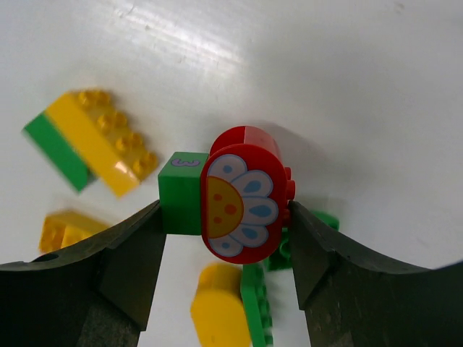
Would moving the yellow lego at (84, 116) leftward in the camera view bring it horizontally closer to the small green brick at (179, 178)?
no
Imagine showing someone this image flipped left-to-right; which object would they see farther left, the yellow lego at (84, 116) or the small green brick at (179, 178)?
the small green brick
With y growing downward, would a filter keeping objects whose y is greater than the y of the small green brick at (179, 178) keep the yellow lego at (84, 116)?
no
